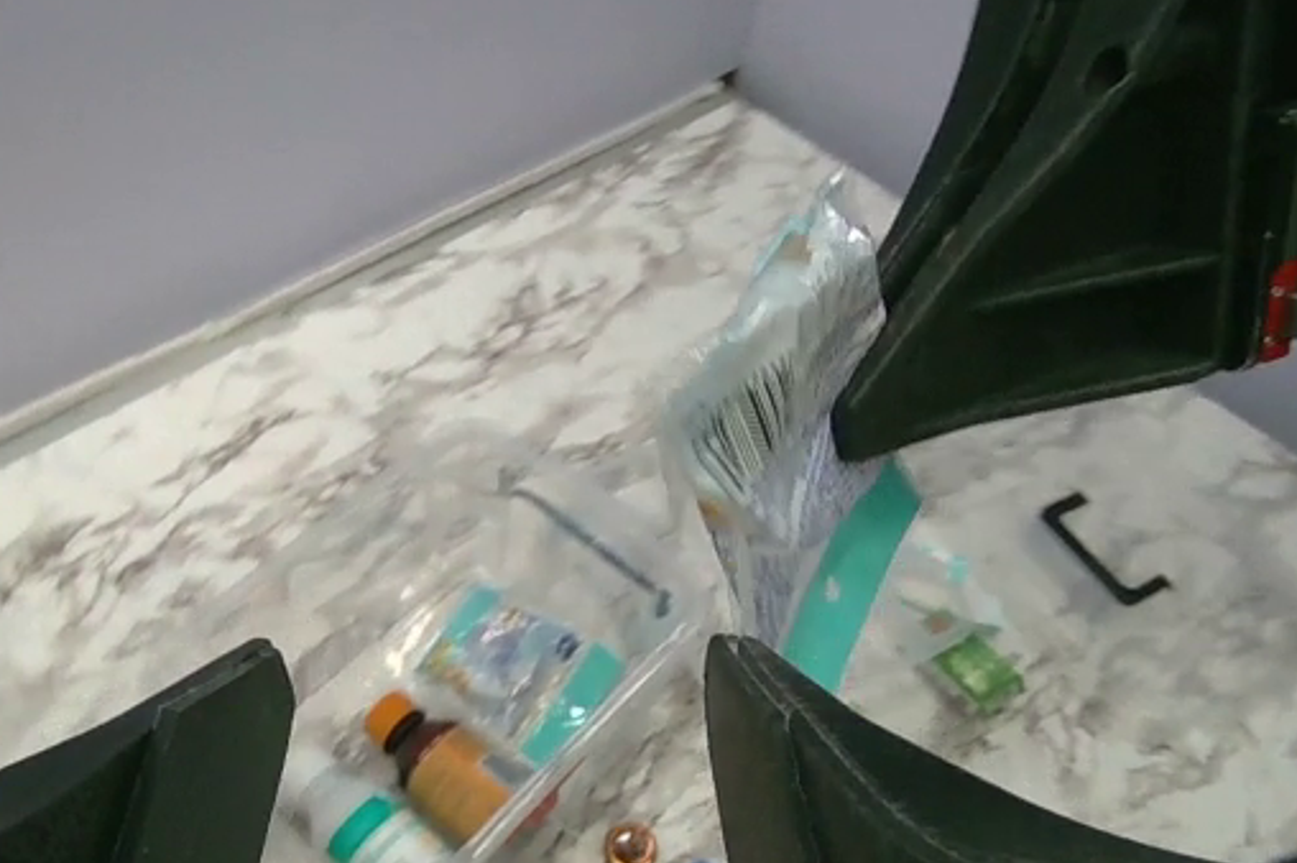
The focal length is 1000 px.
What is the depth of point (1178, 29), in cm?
17.4
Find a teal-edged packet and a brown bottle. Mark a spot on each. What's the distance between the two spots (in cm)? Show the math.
Teal-edged packet: at (524, 672), depth ≈ 52.5 cm
Brown bottle: at (458, 782), depth ≈ 47.9 cm
Gap in the image plane ≈ 5.6 cm
Depth gap = 52.5 - 47.9 = 4.6 cm
Straight-line distance = √(gap in the image plane² + depth gap²) = √(5.6² + 4.6²) = 7.2 cm
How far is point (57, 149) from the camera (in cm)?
56.2
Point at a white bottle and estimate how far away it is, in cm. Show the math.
Position in the image: (348, 815)
Opposite edges: (321, 849), (381, 789)
Span in the image = √((381 - 321)² + (849 - 789)²) = 85 px
True span ≈ 3.8 cm
Depth = focal length × true span / span in the image = 1000 × 3.8 / 85 = 44.7 cm
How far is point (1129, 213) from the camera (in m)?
0.196
